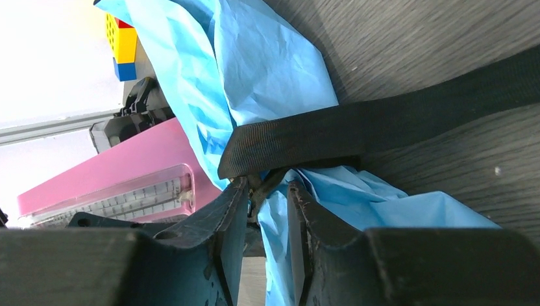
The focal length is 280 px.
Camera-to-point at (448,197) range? 13.6 cm
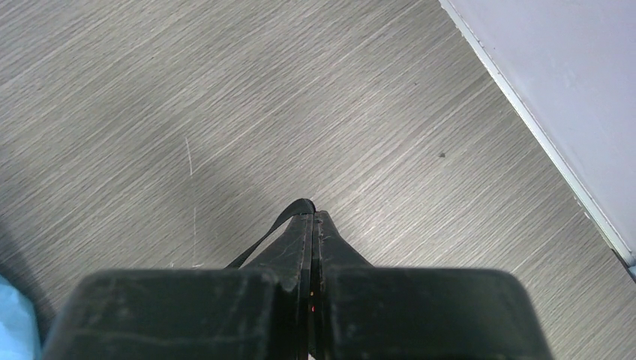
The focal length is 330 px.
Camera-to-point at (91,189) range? 23.4 cm
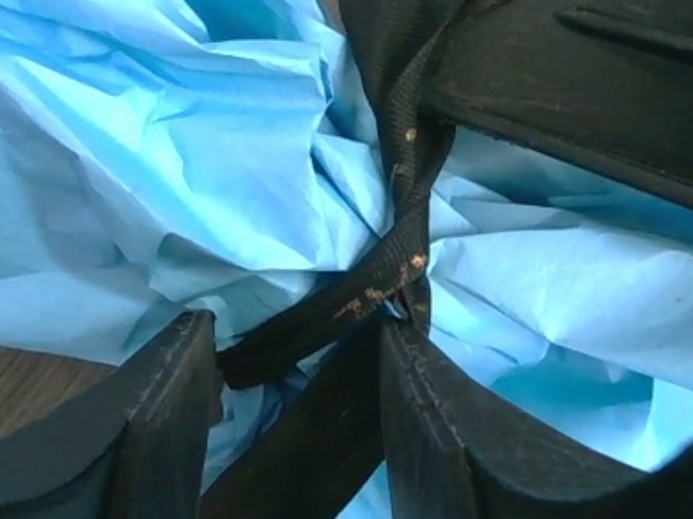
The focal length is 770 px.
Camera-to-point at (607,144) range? 13.3 cm
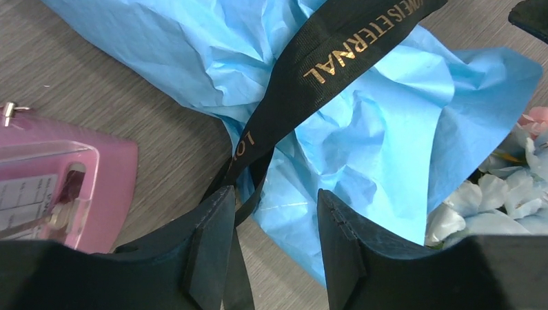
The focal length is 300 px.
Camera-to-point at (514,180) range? 20.0 cm
